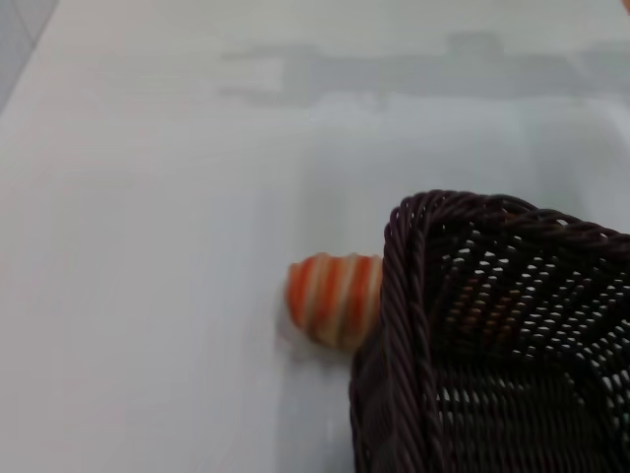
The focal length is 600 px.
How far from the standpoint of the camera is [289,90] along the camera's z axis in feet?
2.020

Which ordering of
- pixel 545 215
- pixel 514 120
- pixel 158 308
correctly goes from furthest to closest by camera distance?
pixel 514 120, pixel 158 308, pixel 545 215

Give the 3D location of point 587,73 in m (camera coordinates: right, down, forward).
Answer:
(0.286, -0.170, 0.623)

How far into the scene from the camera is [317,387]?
410 mm

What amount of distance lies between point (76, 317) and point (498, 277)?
30.2 cm

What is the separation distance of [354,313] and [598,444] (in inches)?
6.64

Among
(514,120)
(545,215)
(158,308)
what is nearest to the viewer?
(545,215)

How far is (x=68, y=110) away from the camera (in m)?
0.600

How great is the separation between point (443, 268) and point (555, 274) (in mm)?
67

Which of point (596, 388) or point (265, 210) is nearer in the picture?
point (596, 388)

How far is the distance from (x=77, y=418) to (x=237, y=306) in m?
0.131

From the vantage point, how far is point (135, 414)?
0.400m

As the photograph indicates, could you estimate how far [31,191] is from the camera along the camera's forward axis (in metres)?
0.531

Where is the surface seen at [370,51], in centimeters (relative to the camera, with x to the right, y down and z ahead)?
(6.7, -20.4, 65.4)

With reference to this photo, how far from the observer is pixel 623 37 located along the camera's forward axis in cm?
66.1

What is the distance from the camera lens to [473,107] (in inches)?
23.41

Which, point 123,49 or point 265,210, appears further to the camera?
point 123,49

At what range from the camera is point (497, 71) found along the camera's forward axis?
0.629 meters

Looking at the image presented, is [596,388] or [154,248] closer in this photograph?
[596,388]

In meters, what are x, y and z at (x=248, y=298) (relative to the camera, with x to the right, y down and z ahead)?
(-0.046, 0.045, 0.456)

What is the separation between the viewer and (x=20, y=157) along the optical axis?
55.8cm

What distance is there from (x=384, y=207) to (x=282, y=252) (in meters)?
0.099

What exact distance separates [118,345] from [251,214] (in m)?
0.152
